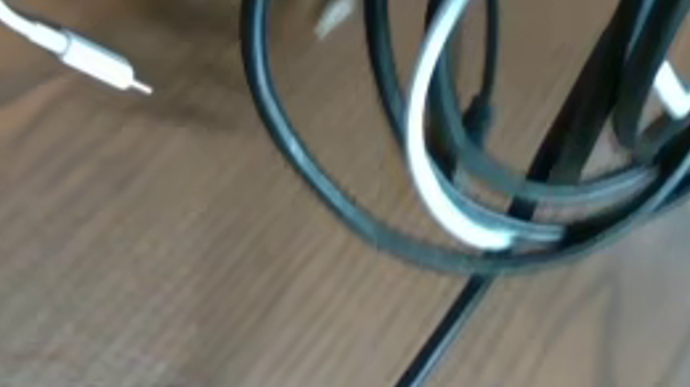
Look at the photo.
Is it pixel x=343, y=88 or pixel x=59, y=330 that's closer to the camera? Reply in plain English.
In the comparison between pixel x=343, y=88 and pixel x=59, y=330, the closer to the camera is pixel x=59, y=330.
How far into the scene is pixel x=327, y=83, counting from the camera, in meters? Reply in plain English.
From where the picture was taken, pixel x=327, y=83 is about 0.254 m away.
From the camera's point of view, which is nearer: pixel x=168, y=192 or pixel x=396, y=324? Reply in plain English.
Between pixel x=168, y=192 and pixel x=396, y=324, the lens is nearest to pixel x=168, y=192.
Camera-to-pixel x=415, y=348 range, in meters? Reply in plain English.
Relative to the camera, pixel x=415, y=348 sits at a depth of 0.261 m.
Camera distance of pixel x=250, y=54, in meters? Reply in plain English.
The estimated depth of pixel x=250, y=54 from the camera is 0.227 m.
